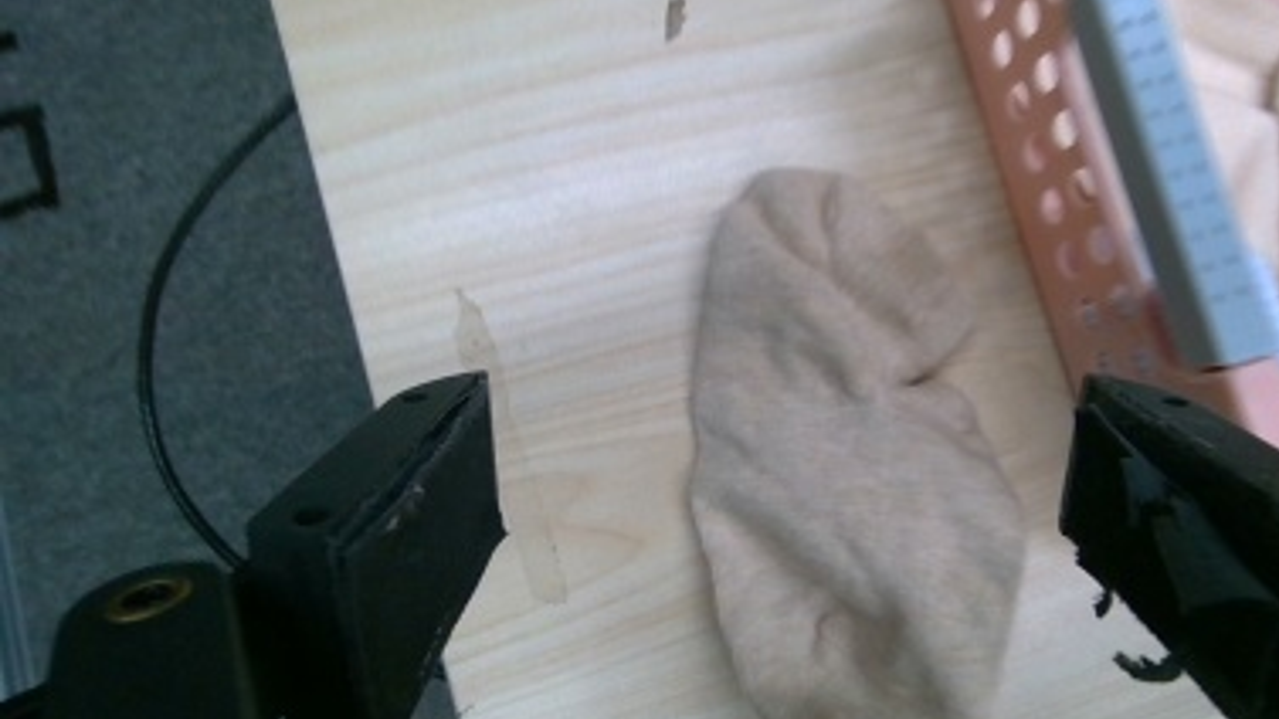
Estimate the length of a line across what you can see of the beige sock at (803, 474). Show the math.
True size ~ 8.0 cm
Edge pixels: (693, 474), (999, 474)
Apparent size = 999 - 693 = 306 px
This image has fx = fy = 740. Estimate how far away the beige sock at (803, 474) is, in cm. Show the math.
Distance = focal length * true size / apparent size = 740 * 8.0 / 306 = 19.3 cm
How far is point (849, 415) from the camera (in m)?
0.198
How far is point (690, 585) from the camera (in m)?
0.205
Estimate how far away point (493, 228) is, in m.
0.209
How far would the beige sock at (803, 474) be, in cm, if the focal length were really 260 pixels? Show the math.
Distance = focal length * true size / apparent size = 260 * 8.0 / 306 = 6.8 cm
